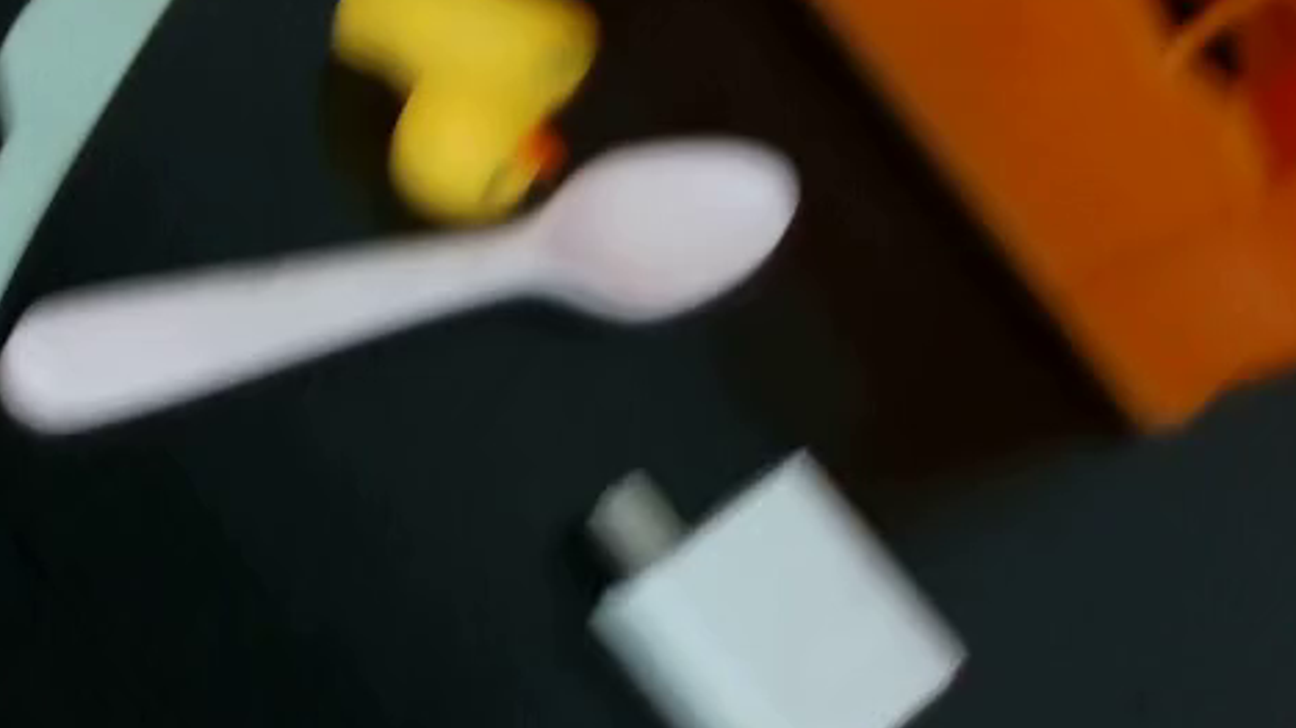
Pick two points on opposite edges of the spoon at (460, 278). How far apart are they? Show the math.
Actual size ≈ 17.5 cm
Edge pixels: (0, 394), (795, 195)
Size in the image = sqrt((795 - 0)^2 + (394 - 195)^2) = 820 px
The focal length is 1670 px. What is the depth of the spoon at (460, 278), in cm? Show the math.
Distance from the camera = focal length * actual size / size in the image = 1670 * 17.5 / 820 = 35.6 cm
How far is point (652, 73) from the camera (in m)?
0.380
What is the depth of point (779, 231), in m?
0.367
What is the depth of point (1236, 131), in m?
0.323
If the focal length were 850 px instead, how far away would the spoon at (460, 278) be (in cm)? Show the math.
Distance from the camera = focal length * actual size / size in the image = 850 * 17.5 / 820 = 18.1 cm
